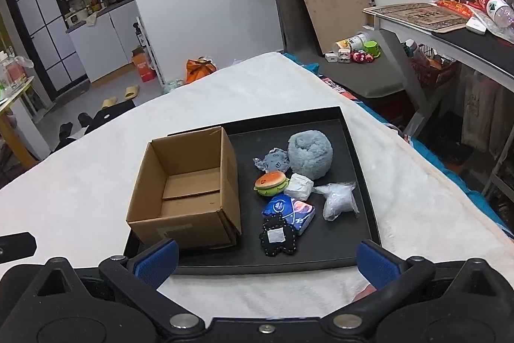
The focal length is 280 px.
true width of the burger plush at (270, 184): 5.4 cm
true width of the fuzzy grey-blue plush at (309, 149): 7.4 cm
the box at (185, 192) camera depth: 49.8 cm
